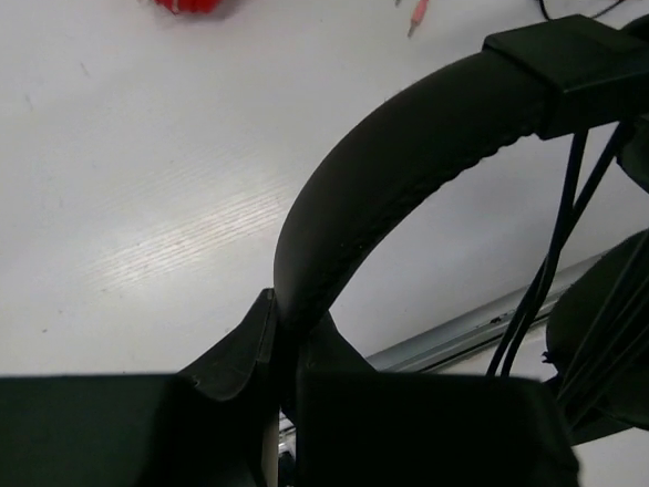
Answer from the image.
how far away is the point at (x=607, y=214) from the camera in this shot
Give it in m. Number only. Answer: 0.452
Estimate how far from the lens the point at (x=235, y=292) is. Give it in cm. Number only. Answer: 44.0
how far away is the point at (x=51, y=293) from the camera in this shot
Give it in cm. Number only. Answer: 43.2
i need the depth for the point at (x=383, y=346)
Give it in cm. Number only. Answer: 45.0
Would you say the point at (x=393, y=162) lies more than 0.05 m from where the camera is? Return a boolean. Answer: true
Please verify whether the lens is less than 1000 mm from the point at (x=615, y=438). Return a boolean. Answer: true
